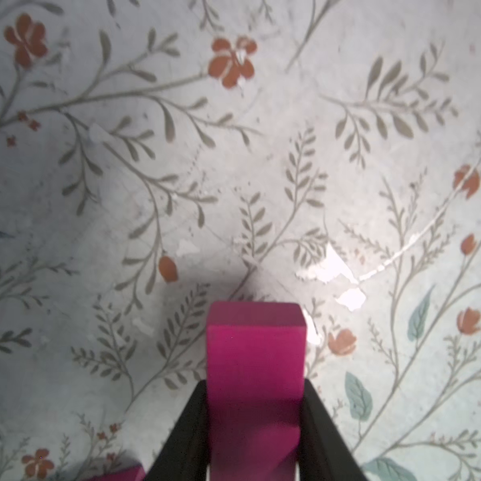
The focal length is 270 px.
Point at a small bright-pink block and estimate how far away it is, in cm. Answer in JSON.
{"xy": [257, 333], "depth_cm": 7.5}
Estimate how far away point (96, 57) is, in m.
0.101
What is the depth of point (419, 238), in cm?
11.4
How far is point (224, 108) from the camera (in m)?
0.105
